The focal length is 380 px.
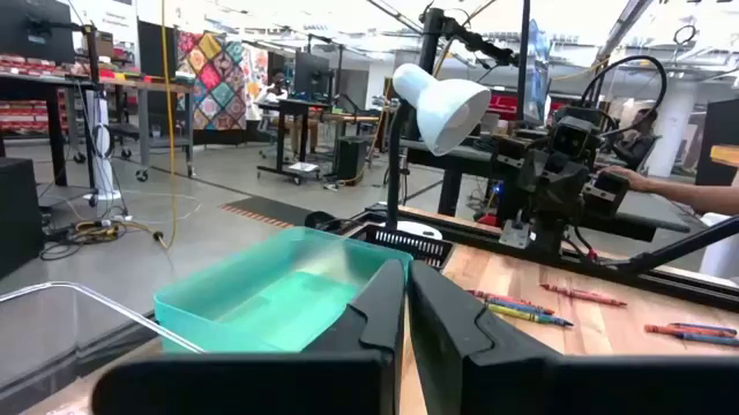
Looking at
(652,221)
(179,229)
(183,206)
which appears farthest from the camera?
(183,206)

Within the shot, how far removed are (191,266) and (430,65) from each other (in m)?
1.95

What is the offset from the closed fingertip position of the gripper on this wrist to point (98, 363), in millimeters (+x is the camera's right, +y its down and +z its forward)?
(-256, 118, 222)

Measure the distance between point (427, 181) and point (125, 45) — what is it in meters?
3.92

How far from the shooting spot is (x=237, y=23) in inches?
216.96

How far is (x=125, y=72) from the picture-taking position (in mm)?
3687

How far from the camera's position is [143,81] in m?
3.64

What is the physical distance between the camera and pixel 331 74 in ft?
14.90

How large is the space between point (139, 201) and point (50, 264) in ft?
4.06

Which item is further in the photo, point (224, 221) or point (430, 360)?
point (224, 221)

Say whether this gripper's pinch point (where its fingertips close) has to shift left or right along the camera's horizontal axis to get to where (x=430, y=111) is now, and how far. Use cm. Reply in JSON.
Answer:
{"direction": "right", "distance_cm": 7.8}

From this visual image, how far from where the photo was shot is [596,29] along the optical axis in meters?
4.28

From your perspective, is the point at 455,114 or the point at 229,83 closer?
the point at 455,114

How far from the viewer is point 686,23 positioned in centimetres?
402.9

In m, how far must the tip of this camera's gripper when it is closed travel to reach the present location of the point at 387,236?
0.53

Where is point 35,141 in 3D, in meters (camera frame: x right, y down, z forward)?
(-3.527, -0.731, 3.866)

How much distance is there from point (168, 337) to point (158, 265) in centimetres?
229.2

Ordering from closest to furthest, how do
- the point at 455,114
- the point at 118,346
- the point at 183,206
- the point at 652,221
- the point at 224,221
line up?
the point at 118,346 < the point at 455,114 < the point at 652,221 < the point at 224,221 < the point at 183,206

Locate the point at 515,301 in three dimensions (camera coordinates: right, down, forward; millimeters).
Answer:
(206, 130, 537)

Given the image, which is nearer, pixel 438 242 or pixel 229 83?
pixel 438 242

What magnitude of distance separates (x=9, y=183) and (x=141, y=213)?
1.11 metres

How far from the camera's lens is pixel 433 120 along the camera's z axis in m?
0.57

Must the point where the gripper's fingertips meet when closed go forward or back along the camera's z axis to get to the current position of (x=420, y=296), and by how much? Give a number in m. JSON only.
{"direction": "back", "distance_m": 0.024}

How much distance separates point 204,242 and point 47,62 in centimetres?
168.0

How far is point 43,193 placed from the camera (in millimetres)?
2903

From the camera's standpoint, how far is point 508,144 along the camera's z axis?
1.930ft

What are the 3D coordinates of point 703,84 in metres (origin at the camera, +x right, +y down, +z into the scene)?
(3.726, -1.425, 4.167)
